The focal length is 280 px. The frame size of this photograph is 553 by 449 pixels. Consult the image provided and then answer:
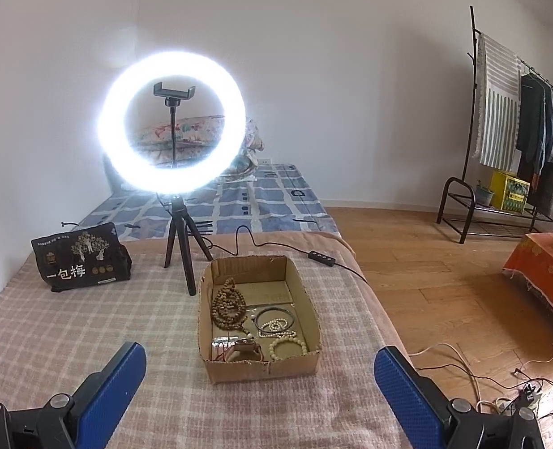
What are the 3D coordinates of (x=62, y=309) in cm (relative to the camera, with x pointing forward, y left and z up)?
(45.3, 47.5, -17.1)

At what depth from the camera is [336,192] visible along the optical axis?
77.27 inches

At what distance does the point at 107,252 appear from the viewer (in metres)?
0.534

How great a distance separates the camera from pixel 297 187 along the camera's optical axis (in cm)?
133.3

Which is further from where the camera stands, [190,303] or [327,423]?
[190,303]

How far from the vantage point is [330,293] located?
0.552 m

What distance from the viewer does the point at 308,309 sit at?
0.441 metres

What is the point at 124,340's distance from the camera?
40.5 centimetres

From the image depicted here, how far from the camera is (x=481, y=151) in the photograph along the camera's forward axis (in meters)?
1.449

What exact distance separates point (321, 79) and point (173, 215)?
1511 millimetres

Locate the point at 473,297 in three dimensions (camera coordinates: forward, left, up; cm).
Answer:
(104.0, -95.2, -30.8)

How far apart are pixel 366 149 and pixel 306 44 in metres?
0.833

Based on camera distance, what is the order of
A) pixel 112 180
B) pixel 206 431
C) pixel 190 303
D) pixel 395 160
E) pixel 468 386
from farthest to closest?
pixel 395 160 → pixel 112 180 → pixel 468 386 → pixel 190 303 → pixel 206 431

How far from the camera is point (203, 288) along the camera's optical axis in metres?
0.478

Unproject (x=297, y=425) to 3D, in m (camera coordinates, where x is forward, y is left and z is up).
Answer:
(0.289, -0.032, -0.258)

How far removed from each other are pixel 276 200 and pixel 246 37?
1.159 m

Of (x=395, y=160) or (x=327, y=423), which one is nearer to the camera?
(x=327, y=423)

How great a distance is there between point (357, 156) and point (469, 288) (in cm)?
114.7

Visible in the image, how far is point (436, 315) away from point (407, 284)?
8.70 inches

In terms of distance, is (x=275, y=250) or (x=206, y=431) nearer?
(x=206, y=431)

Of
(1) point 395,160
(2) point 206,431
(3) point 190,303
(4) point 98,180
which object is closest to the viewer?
(2) point 206,431

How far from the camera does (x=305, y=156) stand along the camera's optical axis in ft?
6.041

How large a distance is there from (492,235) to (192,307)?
2.245 metres
